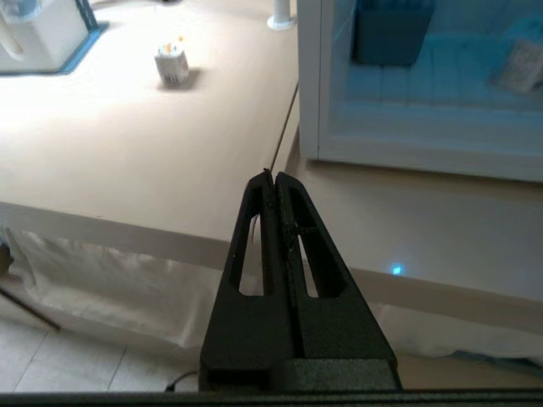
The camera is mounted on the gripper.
### The fridge near x=310, y=85 is fixed. To meet it, should the cup near x=171, y=63 go farther from the camera or closer to the camera? Reply with one of those two words.
Closer

### Horizontally in the photo, is the path from the cup near x=171, y=63 to the fridge near x=310, y=85 to the right or to the left?
Right

### Does the cup near x=171, y=63 have a width below 9.5 cm? Yes or no?
Yes

